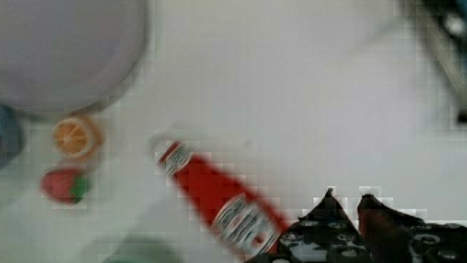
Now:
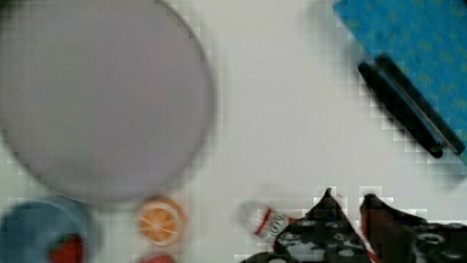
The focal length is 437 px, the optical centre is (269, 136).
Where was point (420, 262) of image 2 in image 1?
on the gripper
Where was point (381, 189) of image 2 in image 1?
hidden
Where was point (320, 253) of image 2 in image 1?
on the gripper
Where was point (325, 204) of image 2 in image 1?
on the gripper
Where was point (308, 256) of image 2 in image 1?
on the gripper
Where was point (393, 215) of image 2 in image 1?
on the gripper
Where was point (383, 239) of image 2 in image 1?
on the gripper
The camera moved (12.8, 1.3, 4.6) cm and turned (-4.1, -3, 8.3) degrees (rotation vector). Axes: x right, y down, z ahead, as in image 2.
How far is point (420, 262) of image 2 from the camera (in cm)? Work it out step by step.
Match in image 1: it moves with the camera, so can't triangulate
Estimated depth: about 12.2 cm
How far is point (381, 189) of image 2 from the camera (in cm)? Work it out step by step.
Match in image 1: hidden, so can't triangulate
Estimated depth: about 52.1 cm
